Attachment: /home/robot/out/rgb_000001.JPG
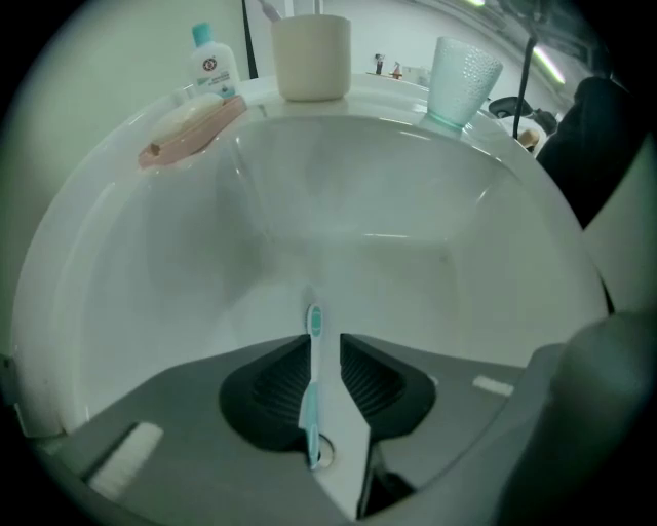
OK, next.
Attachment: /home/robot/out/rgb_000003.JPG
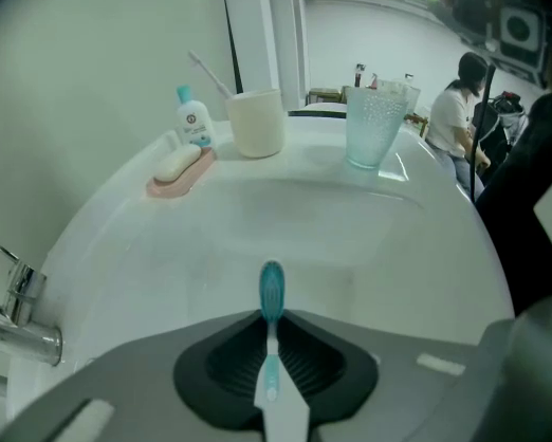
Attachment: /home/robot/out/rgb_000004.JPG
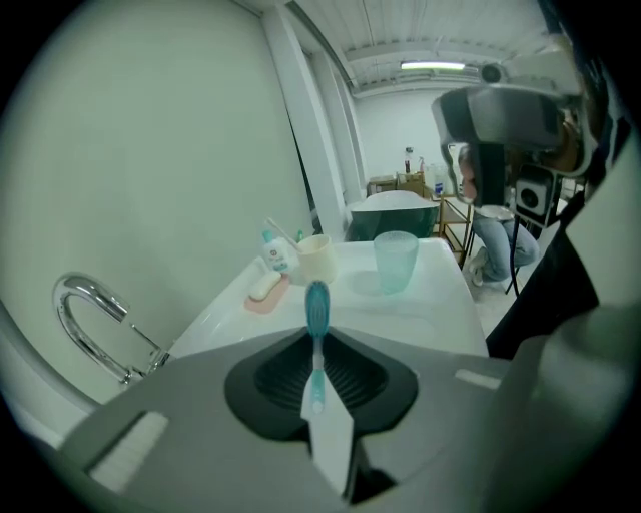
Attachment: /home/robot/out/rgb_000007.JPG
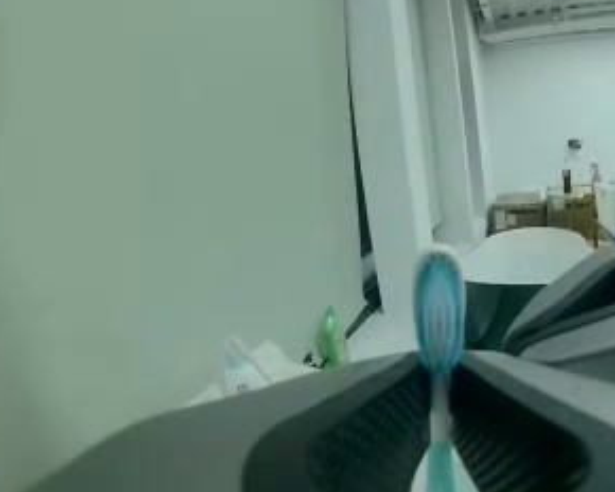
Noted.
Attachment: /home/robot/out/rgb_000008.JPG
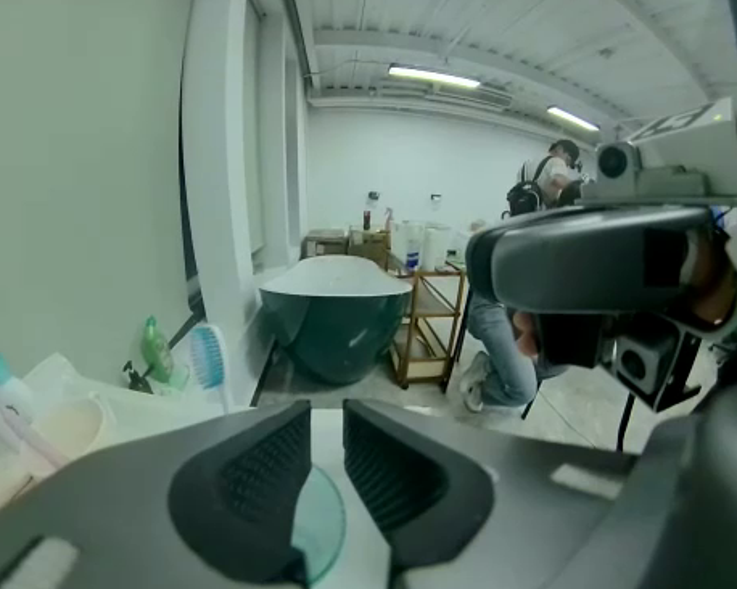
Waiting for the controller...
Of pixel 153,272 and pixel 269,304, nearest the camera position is pixel 153,272.
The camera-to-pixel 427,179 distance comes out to 3786 millimetres.
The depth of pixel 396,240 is 1364 millimetres.
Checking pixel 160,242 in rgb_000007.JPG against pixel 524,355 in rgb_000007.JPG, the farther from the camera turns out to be pixel 160,242 in rgb_000007.JPG.
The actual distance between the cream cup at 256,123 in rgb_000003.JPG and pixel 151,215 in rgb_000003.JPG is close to 193 millimetres.
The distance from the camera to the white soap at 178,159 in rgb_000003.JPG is 231 millimetres.
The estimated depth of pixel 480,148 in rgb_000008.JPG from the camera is 3682 millimetres.
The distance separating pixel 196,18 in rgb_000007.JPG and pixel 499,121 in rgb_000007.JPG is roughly 3729 millimetres.
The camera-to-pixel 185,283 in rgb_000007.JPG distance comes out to 679 millimetres.
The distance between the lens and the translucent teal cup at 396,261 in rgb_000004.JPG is 231 millimetres.
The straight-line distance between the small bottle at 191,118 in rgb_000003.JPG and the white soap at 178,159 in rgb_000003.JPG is 91 millimetres.
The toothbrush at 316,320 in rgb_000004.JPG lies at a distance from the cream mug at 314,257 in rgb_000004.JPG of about 211 millimetres.
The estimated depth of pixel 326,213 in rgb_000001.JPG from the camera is 156 millimetres.
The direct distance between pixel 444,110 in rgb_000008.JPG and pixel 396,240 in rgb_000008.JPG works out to 3215 millimetres.
